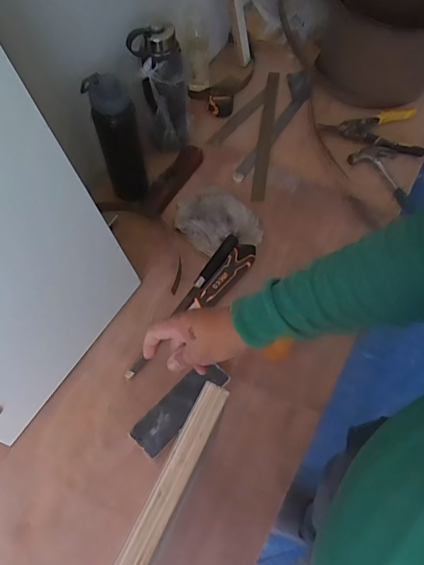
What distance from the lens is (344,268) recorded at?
0.42 metres

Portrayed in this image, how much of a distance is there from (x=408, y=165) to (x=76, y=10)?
743mm

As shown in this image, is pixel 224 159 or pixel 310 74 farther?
pixel 310 74

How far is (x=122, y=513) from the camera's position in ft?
2.05

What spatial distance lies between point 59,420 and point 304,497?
77.0cm

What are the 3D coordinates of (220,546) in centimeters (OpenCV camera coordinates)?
(1.2, 37.9, 60.5)

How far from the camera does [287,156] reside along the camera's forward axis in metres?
1.02

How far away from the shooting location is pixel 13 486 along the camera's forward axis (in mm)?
646

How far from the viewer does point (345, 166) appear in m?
0.98

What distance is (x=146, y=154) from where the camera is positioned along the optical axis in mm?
969

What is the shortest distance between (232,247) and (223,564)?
0.52 m

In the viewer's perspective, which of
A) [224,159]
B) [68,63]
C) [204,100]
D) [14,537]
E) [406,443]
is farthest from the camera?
[204,100]

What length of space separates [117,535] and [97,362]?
0.27 meters

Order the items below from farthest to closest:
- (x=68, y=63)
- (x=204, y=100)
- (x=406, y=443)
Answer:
(x=204, y=100)
(x=68, y=63)
(x=406, y=443)

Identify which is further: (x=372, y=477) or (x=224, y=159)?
(x=224, y=159)

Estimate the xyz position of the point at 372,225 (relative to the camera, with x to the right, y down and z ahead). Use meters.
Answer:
(0.342, -0.122, 0.902)

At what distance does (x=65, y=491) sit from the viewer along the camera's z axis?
0.64m

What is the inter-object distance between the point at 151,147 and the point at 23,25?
1.101 ft

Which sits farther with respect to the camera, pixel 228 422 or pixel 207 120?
pixel 207 120

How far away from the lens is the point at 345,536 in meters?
0.29

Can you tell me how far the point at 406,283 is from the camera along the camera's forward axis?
1.266ft

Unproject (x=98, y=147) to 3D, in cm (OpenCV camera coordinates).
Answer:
(-21.8, -26.1, 81.3)

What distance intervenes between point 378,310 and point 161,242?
1.651 feet
